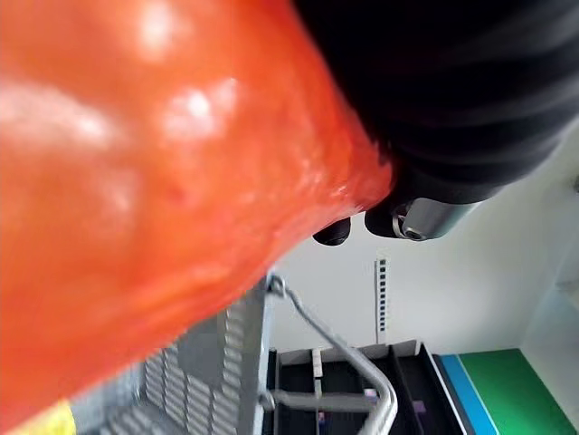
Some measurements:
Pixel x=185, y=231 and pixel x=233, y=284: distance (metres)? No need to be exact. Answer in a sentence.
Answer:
Measured in 3D, the distance from pixel x=185, y=231 to pixel x=233, y=284 is 0.03 m.
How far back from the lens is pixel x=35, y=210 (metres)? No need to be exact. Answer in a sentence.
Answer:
Seen from the camera, pixel x=35, y=210 lies at a depth of 0.04 m.
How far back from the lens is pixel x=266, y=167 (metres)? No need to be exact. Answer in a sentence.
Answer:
The distance from the camera to pixel x=266, y=167 is 0.07 m.
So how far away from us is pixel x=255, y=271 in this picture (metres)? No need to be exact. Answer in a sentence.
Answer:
Relative to the camera, pixel x=255, y=271 sits at a depth of 0.09 m.
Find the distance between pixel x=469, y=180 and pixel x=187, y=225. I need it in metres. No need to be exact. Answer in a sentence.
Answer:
The estimated distance from pixel x=187, y=225 to pixel x=469, y=180 is 0.10 m.
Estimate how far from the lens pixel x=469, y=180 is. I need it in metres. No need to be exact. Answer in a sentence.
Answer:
Pixel x=469, y=180 has a depth from the camera of 0.10 m.
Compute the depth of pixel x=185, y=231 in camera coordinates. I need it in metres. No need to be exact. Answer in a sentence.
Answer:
From where the picture was taken, pixel x=185, y=231 is about 0.06 m away.
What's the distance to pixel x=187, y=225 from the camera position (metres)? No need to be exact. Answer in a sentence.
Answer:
In this image, the depth of pixel x=187, y=225 is roughly 0.06 m.
